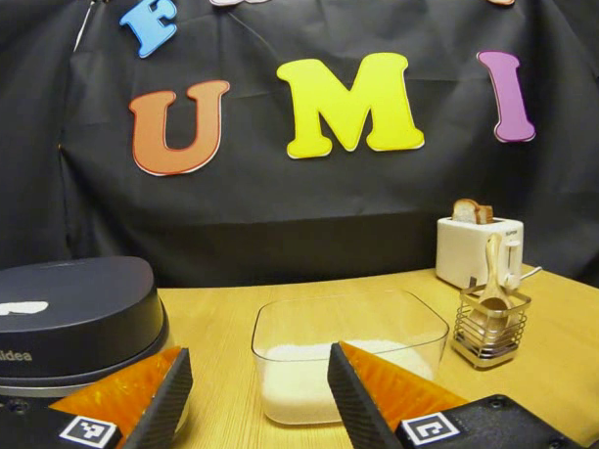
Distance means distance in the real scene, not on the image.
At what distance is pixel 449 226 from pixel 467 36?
560 millimetres

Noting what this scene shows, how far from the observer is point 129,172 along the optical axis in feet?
2.447

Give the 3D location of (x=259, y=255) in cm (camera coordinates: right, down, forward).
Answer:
(-9.6, 8.7, 74.7)

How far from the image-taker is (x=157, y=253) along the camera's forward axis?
76.2 centimetres

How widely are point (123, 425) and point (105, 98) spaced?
1032mm

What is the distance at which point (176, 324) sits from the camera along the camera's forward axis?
513 mm

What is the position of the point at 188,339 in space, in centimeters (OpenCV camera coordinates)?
(-17.5, 21.4, 44.6)

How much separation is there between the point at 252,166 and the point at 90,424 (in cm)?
70.7

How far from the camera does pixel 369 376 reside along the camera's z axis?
0.370 feet

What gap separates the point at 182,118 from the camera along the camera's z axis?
2.458ft

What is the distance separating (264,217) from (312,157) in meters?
0.195

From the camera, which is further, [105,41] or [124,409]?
[105,41]

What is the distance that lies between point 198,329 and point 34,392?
390 mm

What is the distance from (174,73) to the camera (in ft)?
2.479

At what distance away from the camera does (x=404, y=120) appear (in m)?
0.649

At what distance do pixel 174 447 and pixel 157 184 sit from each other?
70.4cm

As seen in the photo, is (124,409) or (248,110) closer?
(124,409)

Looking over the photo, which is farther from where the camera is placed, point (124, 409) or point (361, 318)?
point (361, 318)

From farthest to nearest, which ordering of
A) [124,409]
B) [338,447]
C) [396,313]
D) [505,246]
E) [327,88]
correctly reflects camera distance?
1. [327,88]
2. [505,246]
3. [396,313]
4. [338,447]
5. [124,409]

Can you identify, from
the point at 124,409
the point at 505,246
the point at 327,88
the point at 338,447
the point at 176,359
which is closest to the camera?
the point at 124,409

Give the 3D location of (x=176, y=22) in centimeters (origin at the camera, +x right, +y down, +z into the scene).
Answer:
(-37.3, -74.3, 73.6)

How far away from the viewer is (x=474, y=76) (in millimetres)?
587

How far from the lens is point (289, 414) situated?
22.8cm
